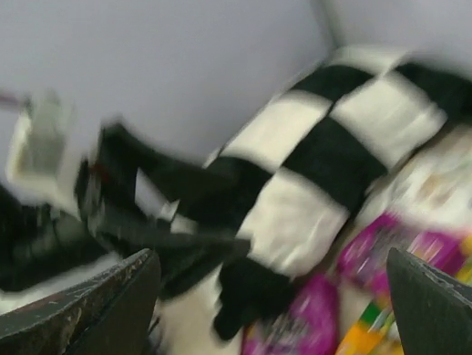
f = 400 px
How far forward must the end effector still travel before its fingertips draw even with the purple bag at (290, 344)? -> 4.8 in.
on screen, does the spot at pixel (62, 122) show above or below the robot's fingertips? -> Above.
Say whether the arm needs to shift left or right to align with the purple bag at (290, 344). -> Right.
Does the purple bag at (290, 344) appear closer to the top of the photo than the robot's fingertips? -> No.
